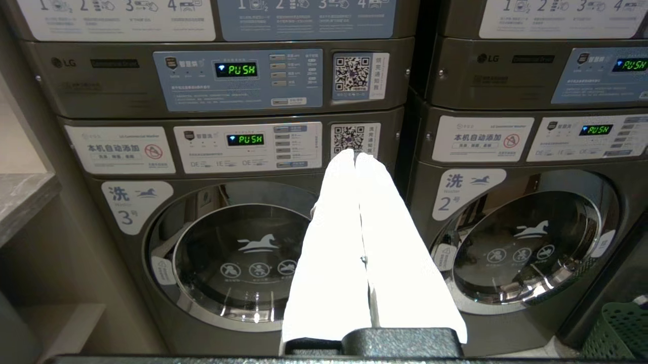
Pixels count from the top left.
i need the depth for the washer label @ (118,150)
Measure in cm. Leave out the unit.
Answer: 65.2
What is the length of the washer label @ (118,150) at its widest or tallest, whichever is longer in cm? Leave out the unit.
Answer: 19.0
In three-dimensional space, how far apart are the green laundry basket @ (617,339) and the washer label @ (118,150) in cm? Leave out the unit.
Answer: 142.4
